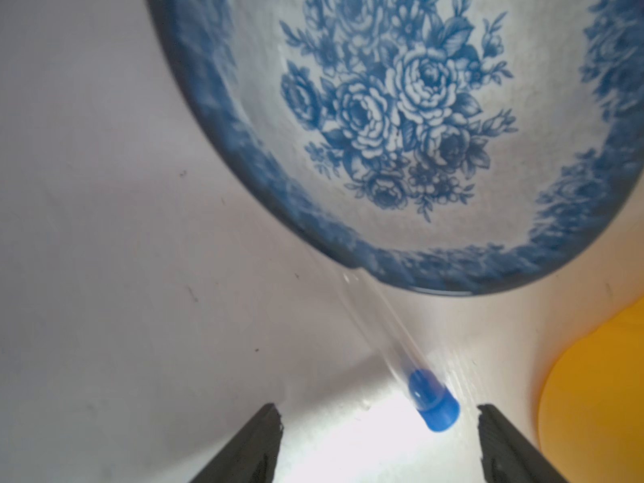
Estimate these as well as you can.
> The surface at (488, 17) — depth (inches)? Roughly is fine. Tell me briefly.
4 in.
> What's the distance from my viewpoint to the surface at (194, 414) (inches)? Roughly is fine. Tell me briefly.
Looks like 4 in.
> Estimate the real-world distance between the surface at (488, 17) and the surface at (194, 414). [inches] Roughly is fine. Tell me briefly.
It's about 7 in.
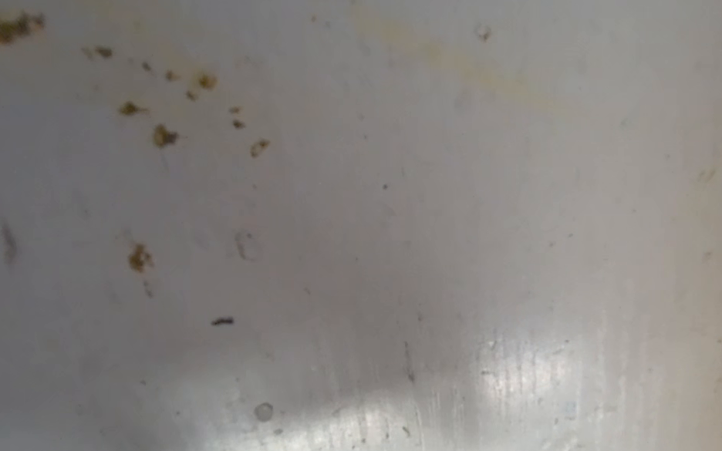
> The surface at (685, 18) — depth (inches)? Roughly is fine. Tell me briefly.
4 in.
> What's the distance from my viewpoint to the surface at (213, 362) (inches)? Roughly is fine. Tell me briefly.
Looks like 4 in.
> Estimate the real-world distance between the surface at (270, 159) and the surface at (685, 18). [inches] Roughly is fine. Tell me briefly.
It's about 3 in.
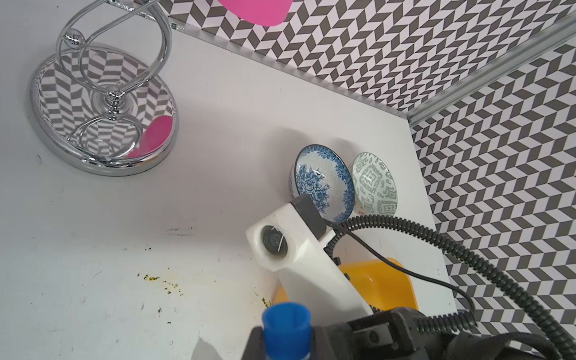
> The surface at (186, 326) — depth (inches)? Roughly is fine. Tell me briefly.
12 in.
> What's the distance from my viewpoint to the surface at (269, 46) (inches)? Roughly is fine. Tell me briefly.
Looks like 20 in.
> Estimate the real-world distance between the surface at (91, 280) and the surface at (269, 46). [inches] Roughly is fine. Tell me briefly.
It's about 17 in.
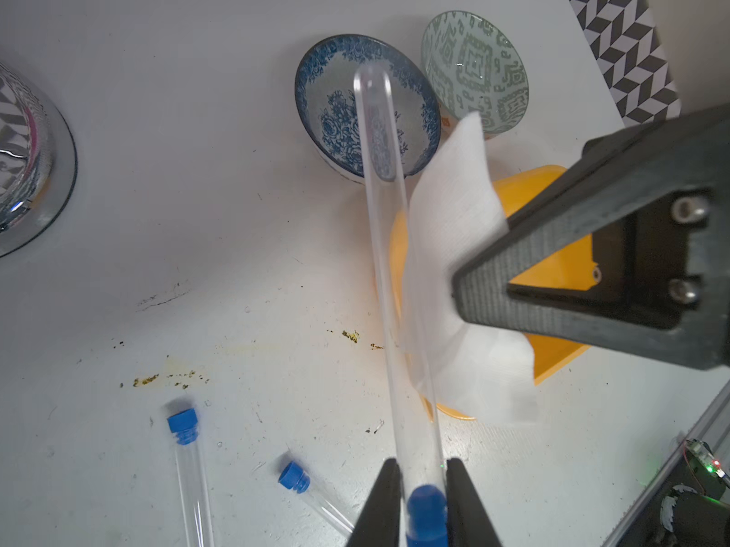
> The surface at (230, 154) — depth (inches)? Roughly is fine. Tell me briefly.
11 in.
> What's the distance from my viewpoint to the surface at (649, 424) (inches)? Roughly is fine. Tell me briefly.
Looks like 14 in.
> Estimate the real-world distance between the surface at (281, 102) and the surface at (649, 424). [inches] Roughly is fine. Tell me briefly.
It's about 22 in.
